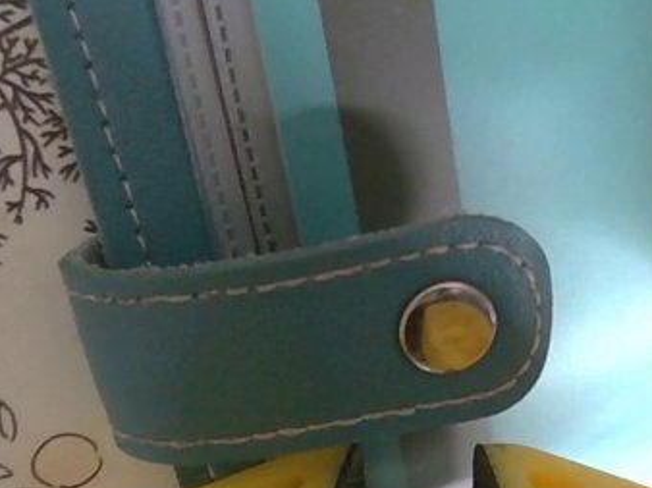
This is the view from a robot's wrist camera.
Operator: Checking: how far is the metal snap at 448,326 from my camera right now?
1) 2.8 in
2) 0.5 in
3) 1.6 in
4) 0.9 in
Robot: 1
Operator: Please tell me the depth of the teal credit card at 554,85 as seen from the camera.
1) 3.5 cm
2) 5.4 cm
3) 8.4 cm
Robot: 3
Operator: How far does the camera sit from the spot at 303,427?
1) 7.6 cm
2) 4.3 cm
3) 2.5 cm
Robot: 1
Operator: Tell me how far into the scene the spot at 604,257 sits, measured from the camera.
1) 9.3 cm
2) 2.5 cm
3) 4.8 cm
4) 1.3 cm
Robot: 1
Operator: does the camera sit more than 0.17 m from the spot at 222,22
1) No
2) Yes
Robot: 1
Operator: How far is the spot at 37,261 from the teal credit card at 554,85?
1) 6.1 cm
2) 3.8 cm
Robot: 1
